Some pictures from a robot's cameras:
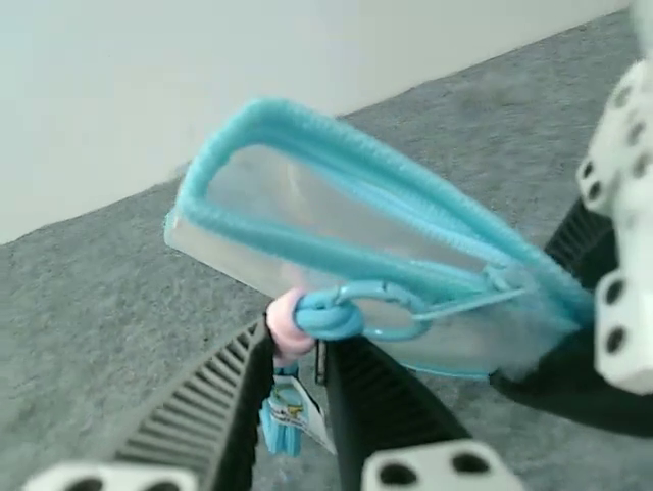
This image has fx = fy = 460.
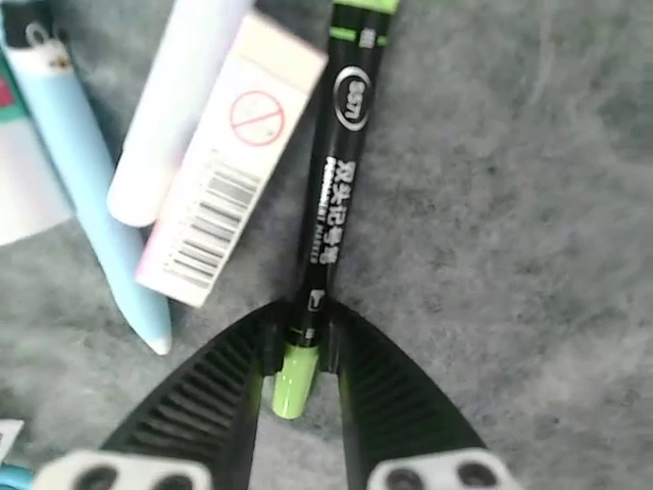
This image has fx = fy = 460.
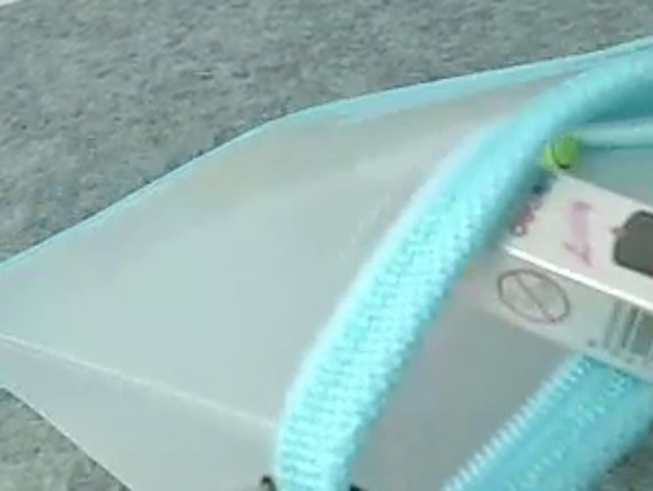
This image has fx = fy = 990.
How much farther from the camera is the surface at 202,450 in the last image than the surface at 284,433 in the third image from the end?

8.8 centimetres.

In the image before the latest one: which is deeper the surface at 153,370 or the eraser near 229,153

The surface at 153,370.

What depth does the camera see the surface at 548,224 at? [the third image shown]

11.8 centimetres.

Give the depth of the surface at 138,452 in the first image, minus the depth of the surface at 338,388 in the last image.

-3.9 centimetres.

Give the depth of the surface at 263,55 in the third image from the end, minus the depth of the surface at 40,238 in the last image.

9.2 centimetres.

